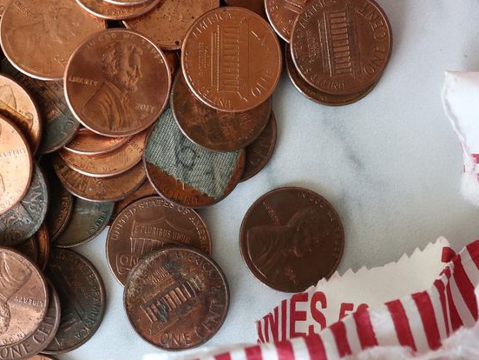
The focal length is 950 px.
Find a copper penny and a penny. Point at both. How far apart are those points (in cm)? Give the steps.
Copper penny: pixel (116, 83), depth ≈ 17.3 cm
Penny: pixel (177, 298), depth ≈ 17.3 cm
Offset across the image ≈ 4.1 cm
Depth offset = 17.3 − 17.3 = 0.0 cm
Straight-line distance = √(offset across the image² + depth offset²) = √(4.1² + 0.0²) = 4.1 cm
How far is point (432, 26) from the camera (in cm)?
18.0
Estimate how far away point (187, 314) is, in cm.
17.4
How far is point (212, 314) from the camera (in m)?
0.174
